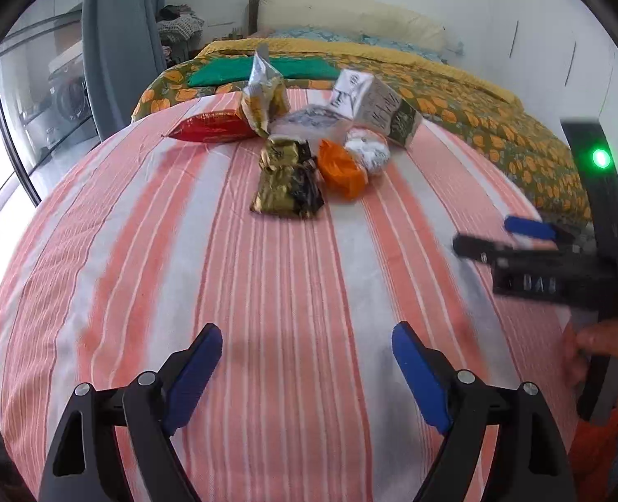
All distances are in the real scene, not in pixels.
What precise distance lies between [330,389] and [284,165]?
5.93 inches

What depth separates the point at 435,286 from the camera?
14.8 cm

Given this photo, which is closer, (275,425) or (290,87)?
(275,425)

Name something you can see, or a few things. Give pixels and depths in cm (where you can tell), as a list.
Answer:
- red packet (213, 129): 22.7 cm
- yellow snack bag (263, 95): 18.2 cm
- pink striped cloth (283, 300): 13.5 cm
- grey curtain (118, 60)

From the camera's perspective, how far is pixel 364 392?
0.105 m

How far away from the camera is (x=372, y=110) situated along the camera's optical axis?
202mm

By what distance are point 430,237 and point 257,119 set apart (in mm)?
181

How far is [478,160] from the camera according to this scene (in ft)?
0.974

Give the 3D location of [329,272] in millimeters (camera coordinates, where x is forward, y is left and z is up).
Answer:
(149, -12, -13)

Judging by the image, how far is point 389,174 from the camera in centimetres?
22.8

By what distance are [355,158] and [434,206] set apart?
0.082 m

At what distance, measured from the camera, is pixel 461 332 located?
12.7cm

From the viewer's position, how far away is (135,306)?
0.123 meters

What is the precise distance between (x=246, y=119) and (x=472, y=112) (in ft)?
1.935

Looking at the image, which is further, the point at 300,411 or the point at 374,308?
the point at 374,308

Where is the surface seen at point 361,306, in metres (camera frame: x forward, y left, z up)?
(0.136, -0.029, -0.031)

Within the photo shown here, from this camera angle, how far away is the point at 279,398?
0.331 feet

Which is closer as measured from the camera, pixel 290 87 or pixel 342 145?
pixel 342 145
